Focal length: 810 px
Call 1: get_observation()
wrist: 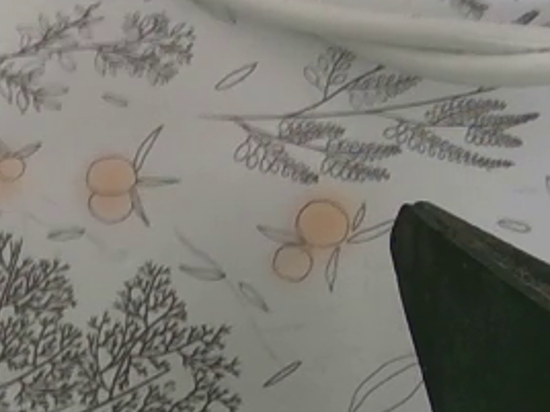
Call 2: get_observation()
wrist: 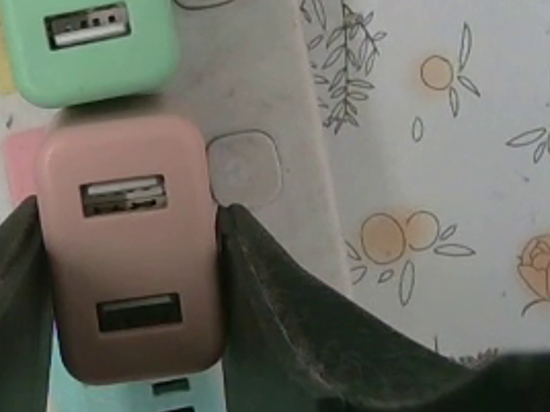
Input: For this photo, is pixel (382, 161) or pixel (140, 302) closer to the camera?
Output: Pixel (140, 302)
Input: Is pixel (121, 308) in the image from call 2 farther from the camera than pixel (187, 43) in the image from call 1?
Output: No
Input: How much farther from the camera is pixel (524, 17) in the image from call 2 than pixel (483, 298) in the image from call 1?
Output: 89 millimeters
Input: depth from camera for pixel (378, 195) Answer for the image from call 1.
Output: Approximately 187 millimeters
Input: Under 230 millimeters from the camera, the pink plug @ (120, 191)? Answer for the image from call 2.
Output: Yes
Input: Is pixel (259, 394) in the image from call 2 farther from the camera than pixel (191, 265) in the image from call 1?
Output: No
